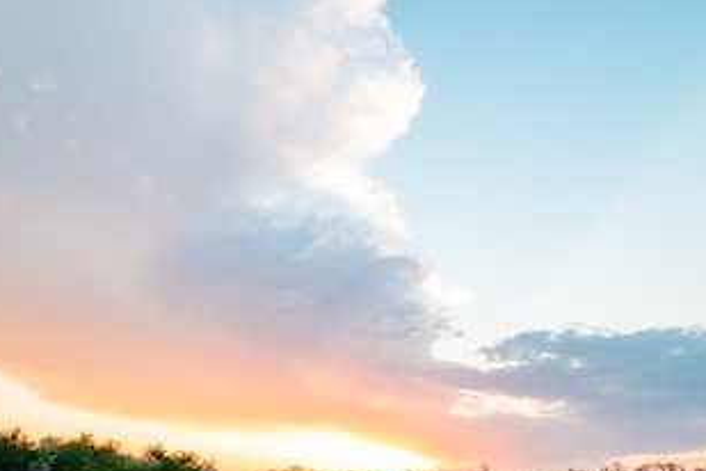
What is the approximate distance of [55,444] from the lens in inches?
2477

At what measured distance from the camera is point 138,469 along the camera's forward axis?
56.8 metres

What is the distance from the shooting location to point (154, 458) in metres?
60.2

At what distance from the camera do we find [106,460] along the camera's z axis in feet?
200

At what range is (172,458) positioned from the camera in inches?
2294
